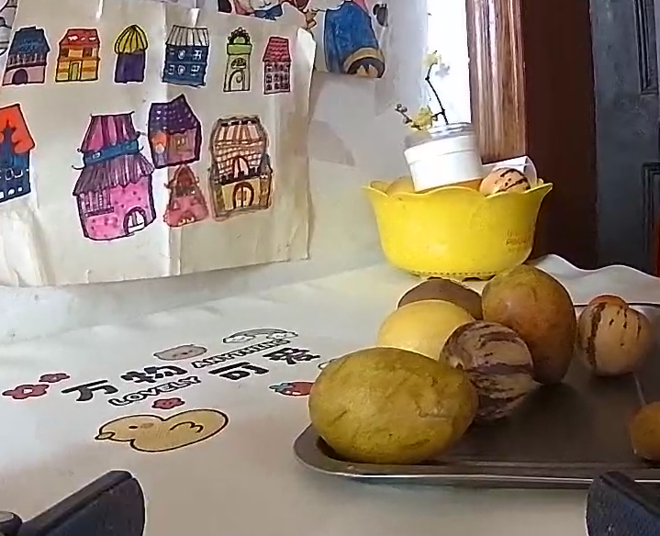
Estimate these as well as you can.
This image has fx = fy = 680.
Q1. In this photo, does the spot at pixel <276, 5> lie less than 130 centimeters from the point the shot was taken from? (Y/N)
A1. Y

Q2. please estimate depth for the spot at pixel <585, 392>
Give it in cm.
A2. 36.6 centimeters

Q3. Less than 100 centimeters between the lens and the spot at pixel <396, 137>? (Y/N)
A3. Y

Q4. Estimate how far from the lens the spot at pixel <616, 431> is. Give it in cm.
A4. 30.7 centimeters

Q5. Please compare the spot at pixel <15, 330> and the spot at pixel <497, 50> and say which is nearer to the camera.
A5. The spot at pixel <15, 330>

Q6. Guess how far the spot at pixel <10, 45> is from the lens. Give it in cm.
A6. 49.7 centimeters

